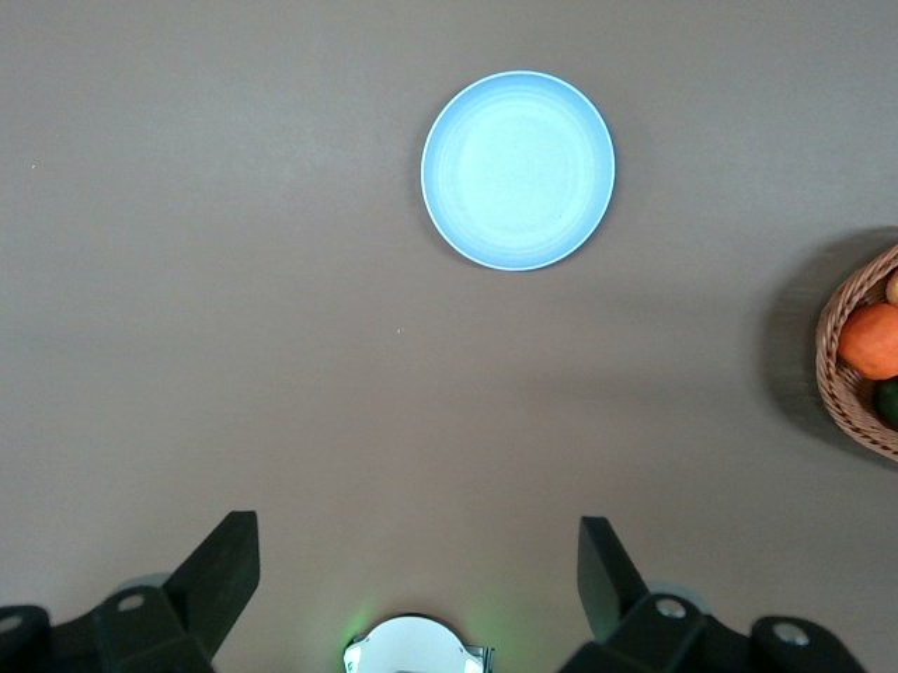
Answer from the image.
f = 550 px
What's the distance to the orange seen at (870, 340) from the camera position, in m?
0.530
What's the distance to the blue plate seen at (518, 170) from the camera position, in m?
0.574
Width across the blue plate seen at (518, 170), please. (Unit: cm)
20.0
